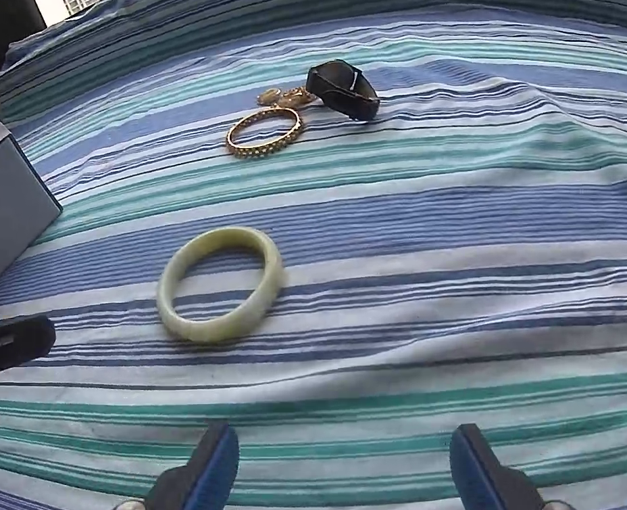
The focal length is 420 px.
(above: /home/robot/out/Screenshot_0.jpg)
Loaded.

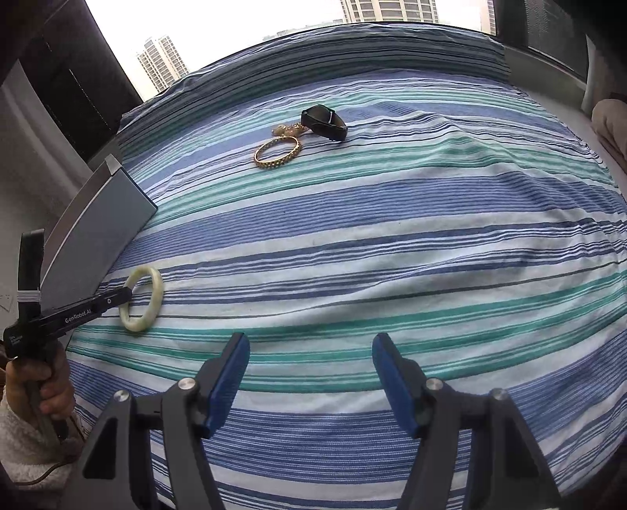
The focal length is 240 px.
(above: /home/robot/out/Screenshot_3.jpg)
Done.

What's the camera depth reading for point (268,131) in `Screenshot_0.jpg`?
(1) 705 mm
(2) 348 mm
(2)

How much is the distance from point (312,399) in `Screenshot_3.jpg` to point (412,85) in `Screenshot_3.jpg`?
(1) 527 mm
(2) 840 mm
(1)

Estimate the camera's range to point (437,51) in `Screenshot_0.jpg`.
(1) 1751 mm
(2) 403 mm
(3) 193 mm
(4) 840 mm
(2)

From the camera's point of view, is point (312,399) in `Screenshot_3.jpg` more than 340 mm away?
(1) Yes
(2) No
(2)

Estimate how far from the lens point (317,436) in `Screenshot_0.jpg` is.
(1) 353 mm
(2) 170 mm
(2)

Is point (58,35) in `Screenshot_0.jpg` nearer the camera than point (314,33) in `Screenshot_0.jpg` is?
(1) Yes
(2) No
(2)

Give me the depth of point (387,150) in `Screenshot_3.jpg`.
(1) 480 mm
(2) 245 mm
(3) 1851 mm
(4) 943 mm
(2)

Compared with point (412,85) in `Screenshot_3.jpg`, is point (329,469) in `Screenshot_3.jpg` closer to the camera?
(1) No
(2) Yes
(2)

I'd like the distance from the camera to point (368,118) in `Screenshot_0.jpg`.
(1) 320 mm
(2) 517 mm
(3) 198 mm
(1)

